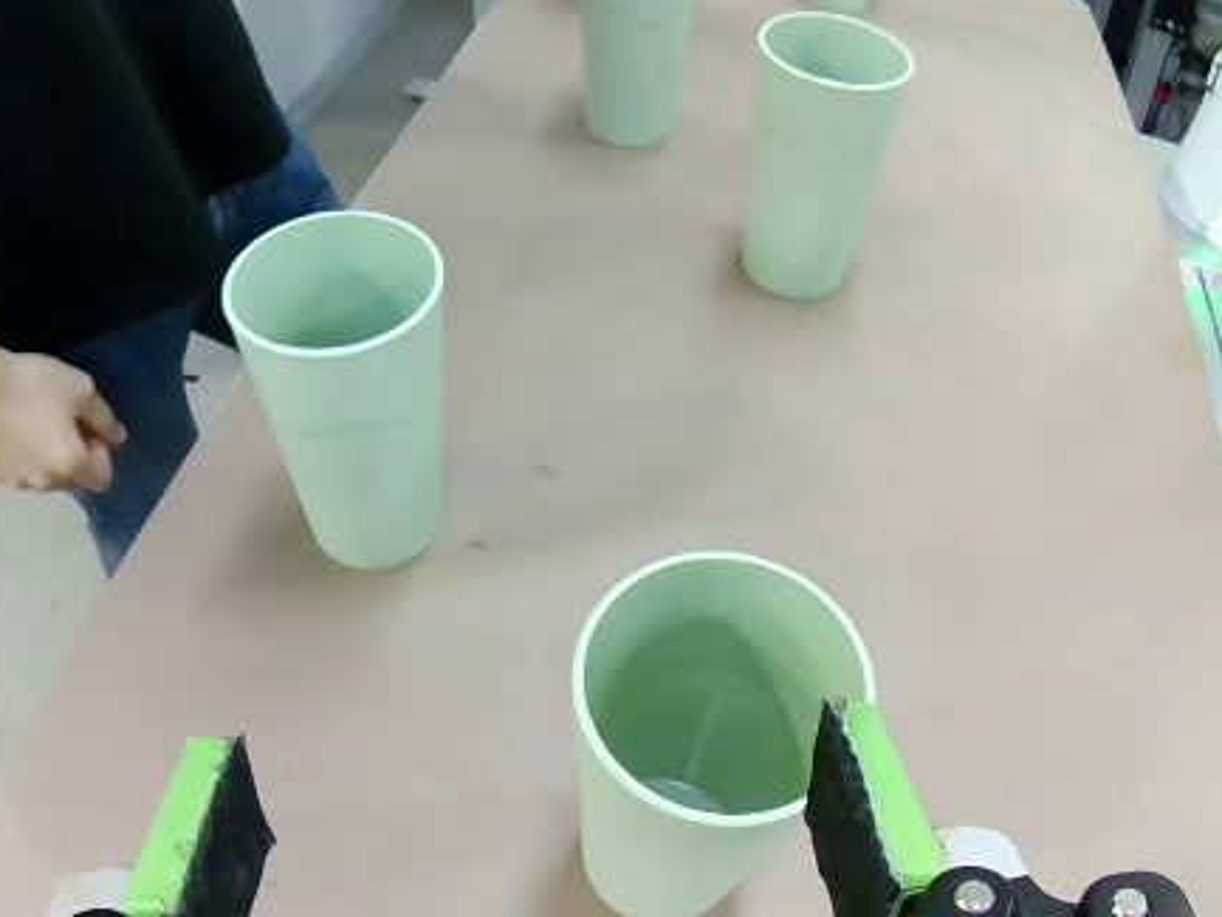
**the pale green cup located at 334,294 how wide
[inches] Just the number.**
3.0

